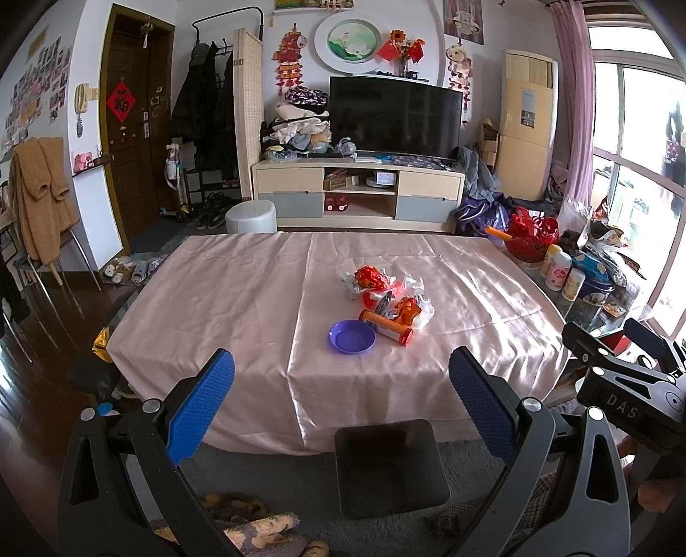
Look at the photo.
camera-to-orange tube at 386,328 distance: 43.8 cm
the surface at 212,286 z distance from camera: 55.3 cm
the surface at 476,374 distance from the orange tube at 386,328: 36.0 cm
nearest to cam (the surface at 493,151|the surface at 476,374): The surface at 476,374
